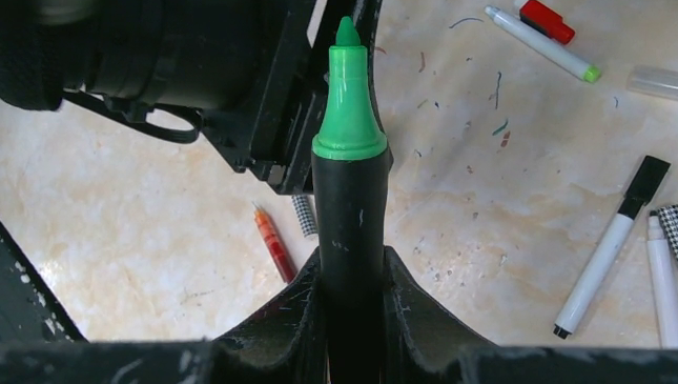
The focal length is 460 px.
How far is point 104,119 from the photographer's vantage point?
1.422ft

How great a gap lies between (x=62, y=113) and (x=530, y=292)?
45.6 cm

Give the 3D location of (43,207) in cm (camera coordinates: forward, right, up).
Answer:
(44.6, -27.9, -1.5)

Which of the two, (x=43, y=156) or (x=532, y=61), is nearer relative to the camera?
(x=532, y=61)

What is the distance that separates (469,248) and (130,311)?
271 mm

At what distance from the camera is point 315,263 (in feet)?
0.40

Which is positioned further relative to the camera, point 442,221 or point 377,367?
point 442,221

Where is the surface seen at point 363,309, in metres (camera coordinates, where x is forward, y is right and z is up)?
(0.105, 0.006, -0.027)

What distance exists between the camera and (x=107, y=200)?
40.9 cm

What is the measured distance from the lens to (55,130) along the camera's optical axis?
46.2 centimetres

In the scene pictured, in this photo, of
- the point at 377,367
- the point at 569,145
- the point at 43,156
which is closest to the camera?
the point at 377,367

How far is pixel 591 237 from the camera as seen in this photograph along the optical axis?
23.7 centimetres

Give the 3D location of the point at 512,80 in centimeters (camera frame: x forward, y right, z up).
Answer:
(27.3, 10.7, 6.9)

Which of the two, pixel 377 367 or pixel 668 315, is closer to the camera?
pixel 377 367

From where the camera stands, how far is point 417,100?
0.977 ft

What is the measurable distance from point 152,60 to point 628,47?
0.25 m

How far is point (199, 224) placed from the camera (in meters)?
0.36

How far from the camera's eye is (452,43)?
11.61 inches

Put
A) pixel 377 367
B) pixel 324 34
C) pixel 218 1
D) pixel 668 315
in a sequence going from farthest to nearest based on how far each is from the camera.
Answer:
1. pixel 668 315
2. pixel 324 34
3. pixel 218 1
4. pixel 377 367

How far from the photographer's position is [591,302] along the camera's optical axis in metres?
0.23

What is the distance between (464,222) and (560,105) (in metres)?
0.09

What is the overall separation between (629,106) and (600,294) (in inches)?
4.11

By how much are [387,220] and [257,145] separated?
0.415ft
